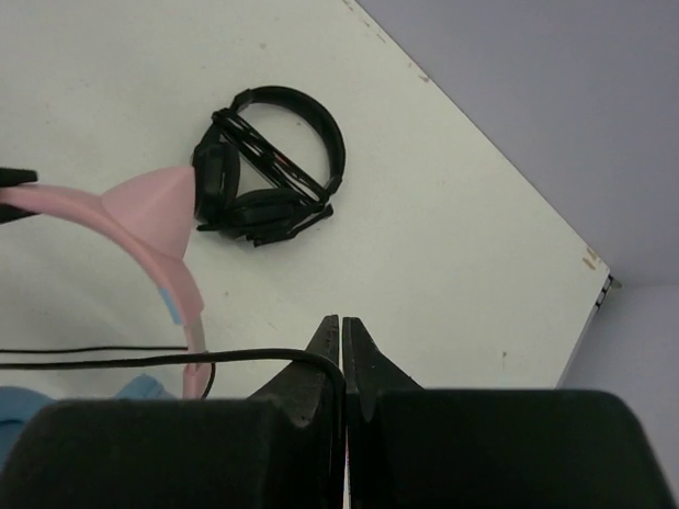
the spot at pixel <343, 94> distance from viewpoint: 22.8 inches
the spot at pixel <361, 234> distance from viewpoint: 21.9 inches
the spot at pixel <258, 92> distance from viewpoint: 19.5 inches
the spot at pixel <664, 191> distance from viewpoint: 22.0 inches
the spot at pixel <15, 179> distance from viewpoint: 8.2 inches
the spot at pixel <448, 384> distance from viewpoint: 22.5 inches
